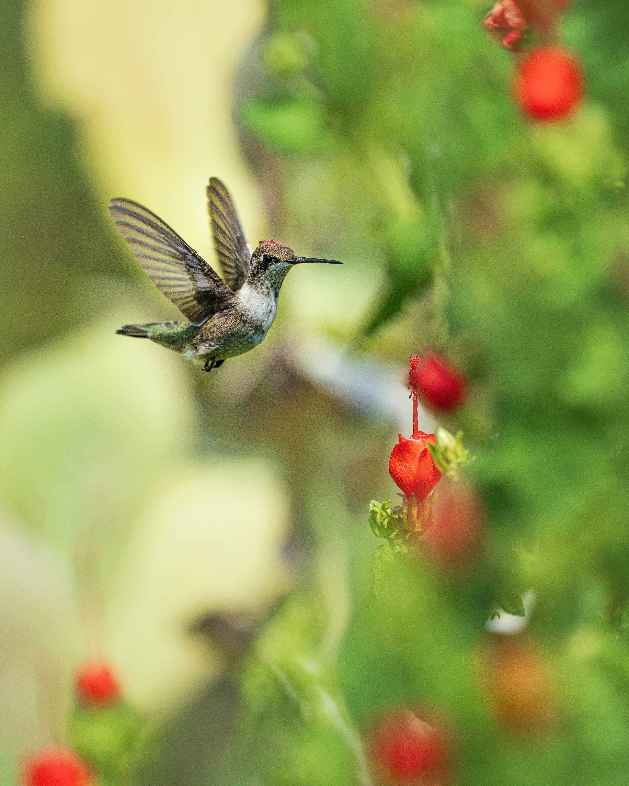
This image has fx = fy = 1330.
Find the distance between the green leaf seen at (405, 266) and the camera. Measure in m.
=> Looks like 0.511 meters.
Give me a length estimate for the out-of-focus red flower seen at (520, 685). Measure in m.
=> Roughly 0.028 meters.
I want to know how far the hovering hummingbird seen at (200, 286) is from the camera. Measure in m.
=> Looks like 0.505 meters.
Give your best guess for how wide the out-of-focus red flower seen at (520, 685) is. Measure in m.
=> Just about 0.017 meters.
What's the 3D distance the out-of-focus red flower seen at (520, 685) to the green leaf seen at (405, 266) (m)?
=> About 0.191 meters, straight-line.
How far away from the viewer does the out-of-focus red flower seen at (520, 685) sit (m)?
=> I'd say 0.373 meters.
